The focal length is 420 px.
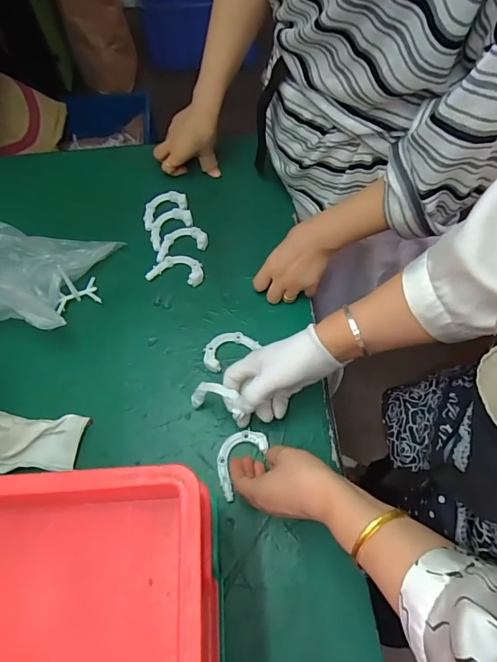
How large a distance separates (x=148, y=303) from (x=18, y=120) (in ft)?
4.28

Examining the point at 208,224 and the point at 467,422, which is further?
the point at 208,224

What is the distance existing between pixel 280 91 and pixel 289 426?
0.42 metres

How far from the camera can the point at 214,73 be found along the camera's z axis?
595mm

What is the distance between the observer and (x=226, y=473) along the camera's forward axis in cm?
50.2

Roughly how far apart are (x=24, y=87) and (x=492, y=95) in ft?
5.53

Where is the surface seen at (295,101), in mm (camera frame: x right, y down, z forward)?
(58, -282, 511)

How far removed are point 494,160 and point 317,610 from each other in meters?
0.48

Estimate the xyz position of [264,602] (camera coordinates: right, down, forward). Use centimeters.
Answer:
(1.8, 29.4, 45.0)

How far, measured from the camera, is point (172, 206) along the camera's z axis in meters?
0.68

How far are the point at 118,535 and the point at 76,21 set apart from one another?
6.519 feet

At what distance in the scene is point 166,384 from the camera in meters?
0.56

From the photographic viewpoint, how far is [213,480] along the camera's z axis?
1.652 feet

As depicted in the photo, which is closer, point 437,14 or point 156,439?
point 437,14

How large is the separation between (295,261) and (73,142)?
5.405 feet

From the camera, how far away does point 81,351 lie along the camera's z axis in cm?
57.1

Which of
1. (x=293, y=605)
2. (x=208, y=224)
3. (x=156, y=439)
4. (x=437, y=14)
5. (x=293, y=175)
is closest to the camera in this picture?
(x=437, y=14)

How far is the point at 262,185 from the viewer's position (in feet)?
2.33

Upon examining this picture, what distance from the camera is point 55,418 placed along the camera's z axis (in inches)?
21.13

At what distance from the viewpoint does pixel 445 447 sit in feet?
1.31

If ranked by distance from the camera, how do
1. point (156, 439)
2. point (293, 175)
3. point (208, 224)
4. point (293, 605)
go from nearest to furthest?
point (293, 605)
point (156, 439)
point (293, 175)
point (208, 224)

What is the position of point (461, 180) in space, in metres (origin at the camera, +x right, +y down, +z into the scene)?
(0.200, -0.141, 0.390)
